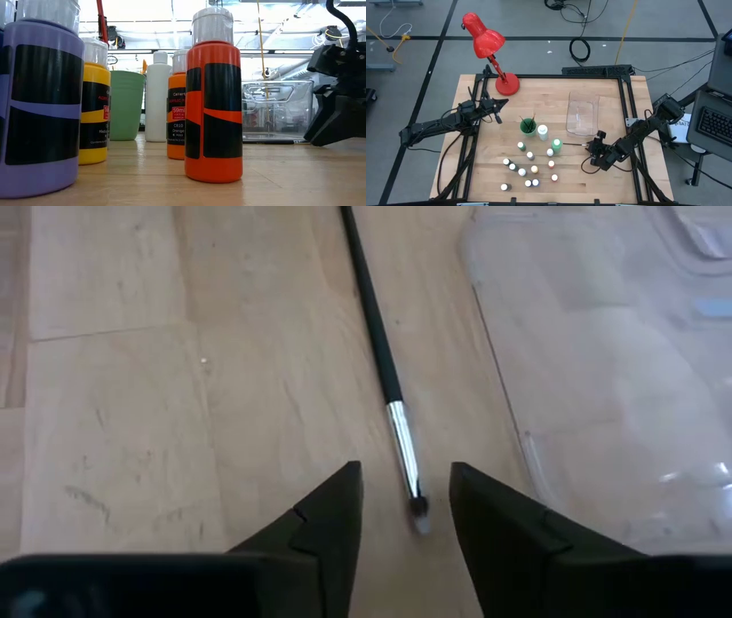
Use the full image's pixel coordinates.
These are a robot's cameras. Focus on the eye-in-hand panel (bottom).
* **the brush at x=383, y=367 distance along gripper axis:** 22 mm.
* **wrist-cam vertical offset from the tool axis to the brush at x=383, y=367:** Up by 28 mm.
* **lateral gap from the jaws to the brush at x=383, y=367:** Left by 6 mm.
